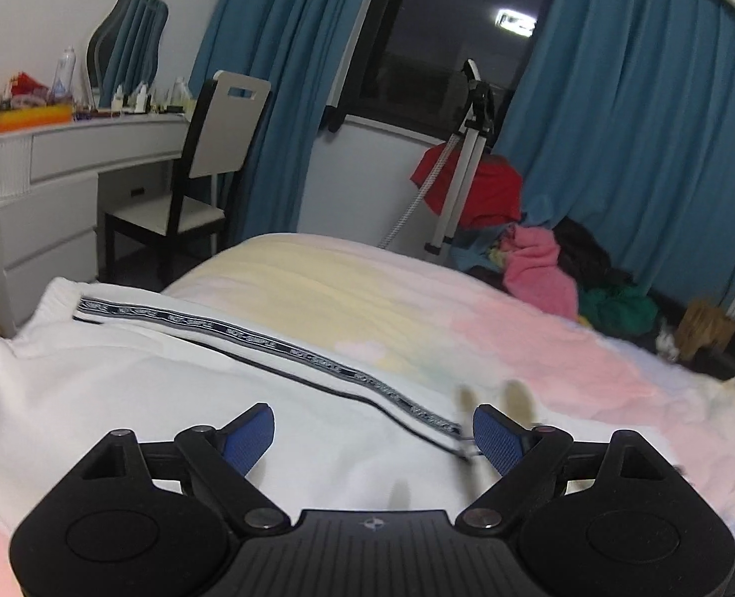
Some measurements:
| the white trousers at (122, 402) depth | 207 millimeters |
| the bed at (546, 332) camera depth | 585 millimeters |
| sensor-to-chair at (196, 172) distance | 1108 millimeters |
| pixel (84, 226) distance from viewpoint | 882 millimeters |
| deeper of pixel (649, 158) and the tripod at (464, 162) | pixel (649, 158) |
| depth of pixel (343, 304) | 480 millimeters |
